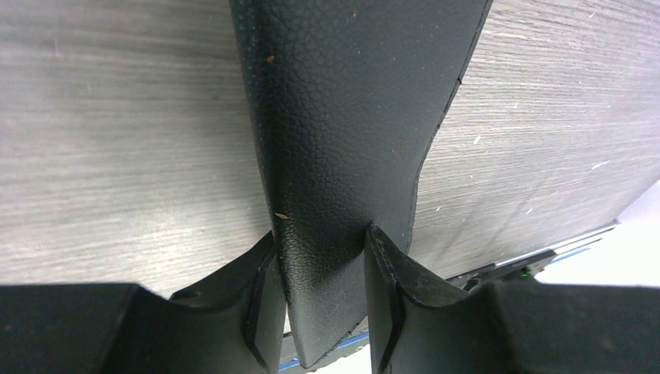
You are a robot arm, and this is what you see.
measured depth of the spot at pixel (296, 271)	12.4 cm
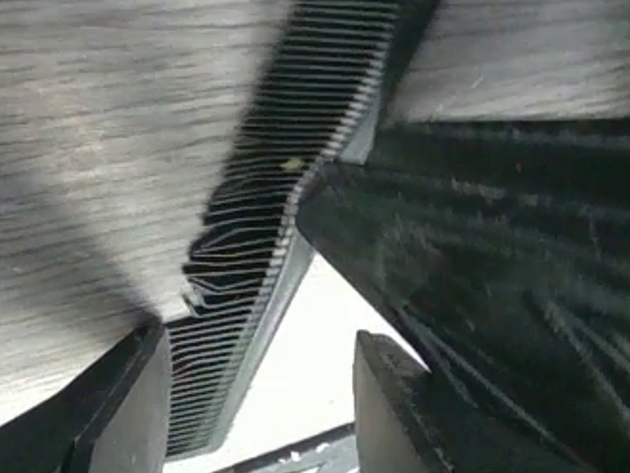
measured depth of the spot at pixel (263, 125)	12.0 cm
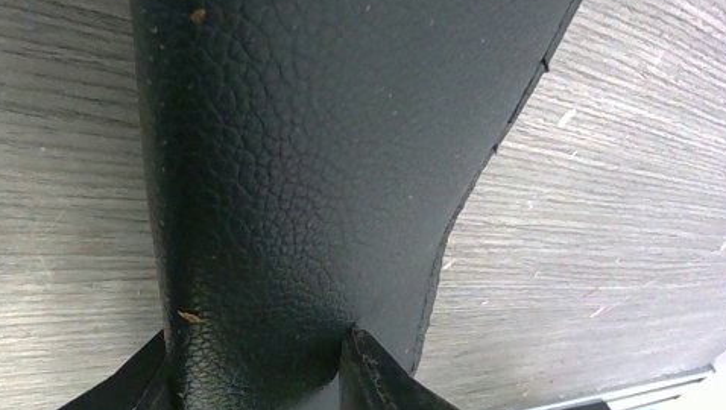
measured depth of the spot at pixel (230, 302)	10.4 cm
